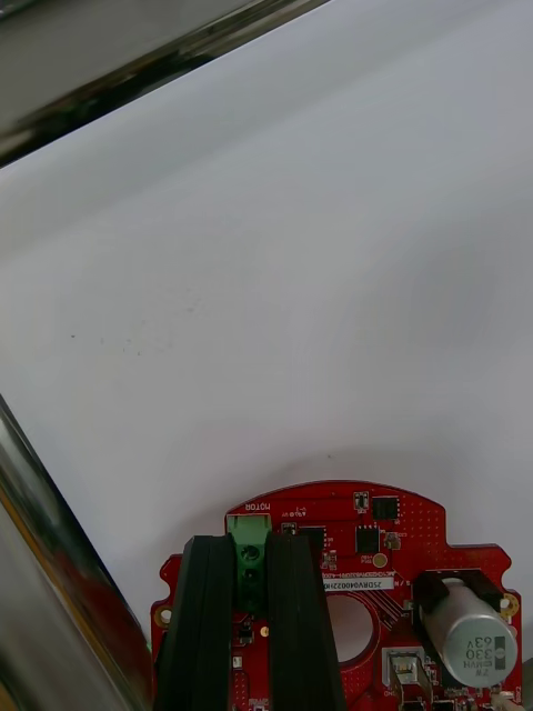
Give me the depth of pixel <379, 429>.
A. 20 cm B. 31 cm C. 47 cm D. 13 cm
D.

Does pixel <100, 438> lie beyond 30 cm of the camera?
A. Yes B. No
B.

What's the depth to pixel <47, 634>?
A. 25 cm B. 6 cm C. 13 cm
C.

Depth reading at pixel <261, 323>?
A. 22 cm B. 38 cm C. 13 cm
C.

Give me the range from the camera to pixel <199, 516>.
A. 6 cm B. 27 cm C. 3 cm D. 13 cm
D.

